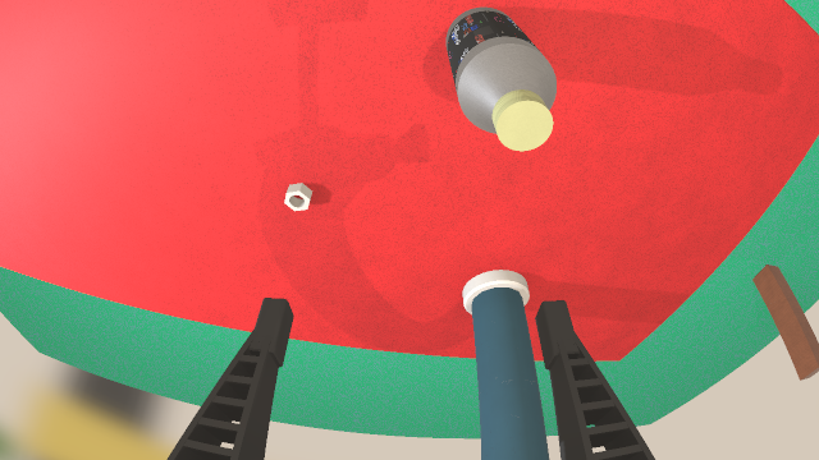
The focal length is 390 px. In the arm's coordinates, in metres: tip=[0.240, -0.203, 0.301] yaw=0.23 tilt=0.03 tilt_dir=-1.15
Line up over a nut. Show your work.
Nut: pixel (296, 201)
Where the gripper would land: (414, 61)
Offset right in the image ≈ -0.125 m
Offset up in the image ≈ -0.147 m
Image right, in the arm's axes = (cos(yaw), sin(yaw)) = (cos(0.23), sin(0.23)) = (0.974, 0.228)
Image up, in the arm's axes = (-sin(yaw), cos(yaw)) = (-0.228, 0.974)
Move = offset right · image right + offset up · image up = -0.125 · (0.974, 0.228) + (-0.147) · (-0.228, 0.974) = (-0.088, -0.172) m
Target = tip + move = (0.240, -0.203) + (-0.088, -0.172) = (0.152, -0.375) m
Length of the move = √((-0.088)² + (-0.172)²) = 0.193 m
Already lined up (within 0.02 m)? 0.193 ≥ 0.02, so no
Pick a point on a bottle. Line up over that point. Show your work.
Bottle: pixel (500, 78)
Where the gripper would land: (414, 61)
Offset right in the image ≈ 0.046 m
Offset up in the image ≈ 0.034 m, ignoring height (the point only appears below the landing spot because of the viewpoint)
Image right, in the arm's axes = (cos(yaw), sin(yaw)) = (cos(0.23), sin(0.23)) = (0.974, 0.228)
Image up, in the arm's axes = (-sin(yaw), cos(yaw)) = (-0.228, 0.974)
Move = offset right · image right + offset up · image up = 0.046 · (0.974, 0.228) + 0.034 · (-0.228, 0.974) = (0.037, 0.044) m
Target = tip + move = (0.240, -0.203) + (0.037, 0.044) = (0.277, -0.159) m
Length of the move = √(0.037² + 0.044²) = 0.057 m
Already lined up (within 0.02 m)? 0.057 ≥ 0.02, so no
